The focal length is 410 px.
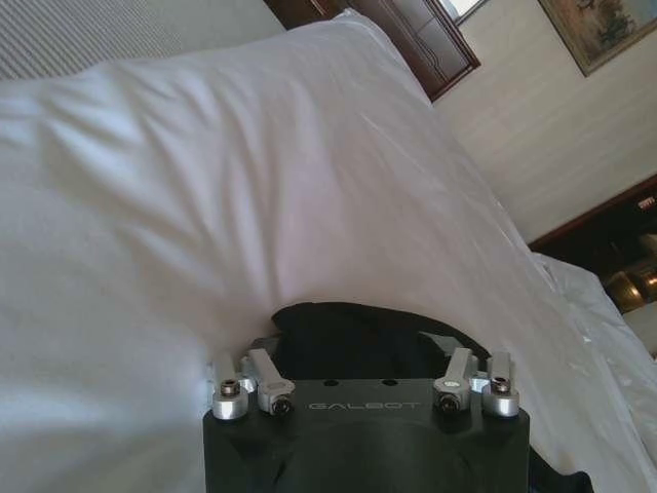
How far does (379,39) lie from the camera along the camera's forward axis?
1.072m

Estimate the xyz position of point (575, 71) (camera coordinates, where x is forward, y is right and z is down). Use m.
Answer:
(2.793, 1.690, -1.268)

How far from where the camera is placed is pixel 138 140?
0.577ft

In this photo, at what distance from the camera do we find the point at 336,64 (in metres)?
0.578

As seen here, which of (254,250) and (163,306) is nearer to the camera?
(163,306)

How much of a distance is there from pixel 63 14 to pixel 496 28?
2.986m

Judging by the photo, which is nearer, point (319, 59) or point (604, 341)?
point (319, 59)

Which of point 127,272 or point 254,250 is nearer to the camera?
point 127,272

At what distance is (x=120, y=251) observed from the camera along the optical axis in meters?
0.138

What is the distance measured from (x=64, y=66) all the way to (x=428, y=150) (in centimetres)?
51.5

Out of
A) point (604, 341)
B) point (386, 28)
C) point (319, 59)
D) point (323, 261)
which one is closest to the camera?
point (323, 261)

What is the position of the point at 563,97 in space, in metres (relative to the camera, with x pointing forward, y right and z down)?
(2.884, 1.656, -1.124)

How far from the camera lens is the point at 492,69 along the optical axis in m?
2.877

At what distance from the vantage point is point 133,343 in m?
0.126

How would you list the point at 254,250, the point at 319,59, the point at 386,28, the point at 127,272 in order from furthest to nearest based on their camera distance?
the point at 386,28
the point at 319,59
the point at 254,250
the point at 127,272

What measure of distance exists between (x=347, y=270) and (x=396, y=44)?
2.629m

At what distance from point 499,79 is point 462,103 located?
0.289m

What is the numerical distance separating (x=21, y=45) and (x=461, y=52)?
8.405 ft

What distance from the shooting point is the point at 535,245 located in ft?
11.116

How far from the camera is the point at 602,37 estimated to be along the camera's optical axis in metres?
2.667

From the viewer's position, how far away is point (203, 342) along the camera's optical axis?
147 millimetres

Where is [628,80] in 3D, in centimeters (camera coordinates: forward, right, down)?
(276.5, 203.8, -119.1)

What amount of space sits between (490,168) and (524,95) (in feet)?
1.899
